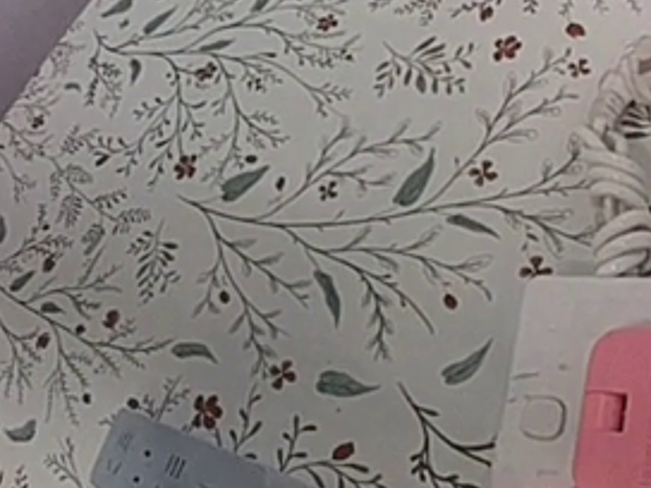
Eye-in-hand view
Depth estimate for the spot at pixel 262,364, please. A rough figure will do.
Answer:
41 centimeters.
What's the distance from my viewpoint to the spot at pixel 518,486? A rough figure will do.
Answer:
I'd say 29 centimeters.
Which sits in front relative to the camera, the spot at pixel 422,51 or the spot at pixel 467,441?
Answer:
That's the spot at pixel 467,441.
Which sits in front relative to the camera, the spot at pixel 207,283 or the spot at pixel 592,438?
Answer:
Should be the spot at pixel 592,438.
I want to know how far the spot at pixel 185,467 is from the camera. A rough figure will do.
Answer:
Estimated at 39 centimeters.
